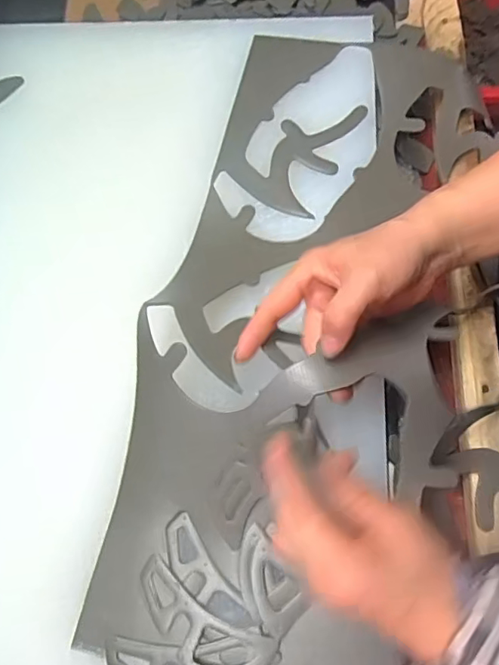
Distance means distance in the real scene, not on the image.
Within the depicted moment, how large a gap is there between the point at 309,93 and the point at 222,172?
0.371ft

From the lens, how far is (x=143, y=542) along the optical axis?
0.360 m

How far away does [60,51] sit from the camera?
0.509 m

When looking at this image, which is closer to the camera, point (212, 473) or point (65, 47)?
point (212, 473)

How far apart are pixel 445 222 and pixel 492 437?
173mm

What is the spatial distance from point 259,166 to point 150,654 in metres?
0.378

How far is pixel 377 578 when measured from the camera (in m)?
0.245

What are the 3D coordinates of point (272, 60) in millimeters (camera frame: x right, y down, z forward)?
(23, -252, 505)

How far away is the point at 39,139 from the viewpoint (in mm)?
506

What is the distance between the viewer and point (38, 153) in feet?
1.652

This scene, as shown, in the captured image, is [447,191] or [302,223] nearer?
[447,191]

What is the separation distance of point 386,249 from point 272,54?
29.0cm

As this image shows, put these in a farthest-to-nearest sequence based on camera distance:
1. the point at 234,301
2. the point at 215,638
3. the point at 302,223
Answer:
1. the point at 302,223
2. the point at 234,301
3. the point at 215,638

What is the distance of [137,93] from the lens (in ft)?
1.705

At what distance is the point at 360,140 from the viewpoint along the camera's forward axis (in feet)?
1.516

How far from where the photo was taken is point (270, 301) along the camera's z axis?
354 mm

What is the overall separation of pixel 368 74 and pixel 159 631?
1.561 ft

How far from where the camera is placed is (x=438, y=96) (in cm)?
48.3

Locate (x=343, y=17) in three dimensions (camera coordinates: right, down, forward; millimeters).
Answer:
(89, -295, 510)

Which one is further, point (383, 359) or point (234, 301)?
point (234, 301)

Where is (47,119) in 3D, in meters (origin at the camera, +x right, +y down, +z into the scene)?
(-0.187, -0.197, 0.507)

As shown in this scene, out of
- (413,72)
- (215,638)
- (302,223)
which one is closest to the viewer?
(215,638)

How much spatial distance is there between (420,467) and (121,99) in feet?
1.410
